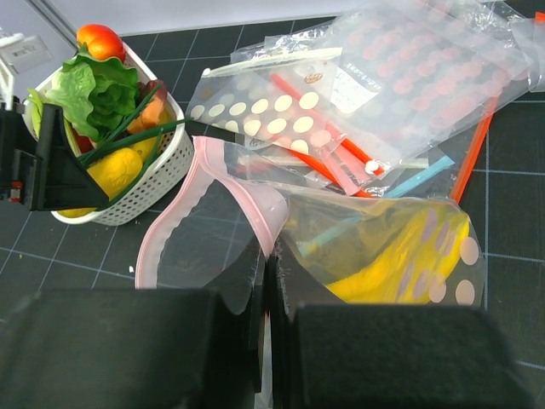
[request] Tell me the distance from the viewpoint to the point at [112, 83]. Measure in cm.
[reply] about 47.8 cm
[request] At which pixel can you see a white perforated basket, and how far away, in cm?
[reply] [157, 170], 46.4 cm
